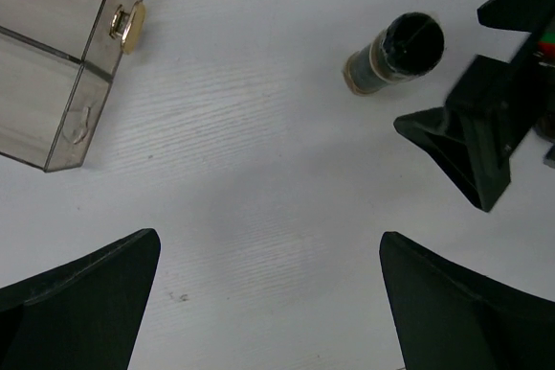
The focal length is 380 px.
Jaw opening for the small black-capped spice bottle?
Answer: Roughly 3.6 cm
Say the depth of the small black-capped spice bottle.
Answer: Roughly 24.1 cm
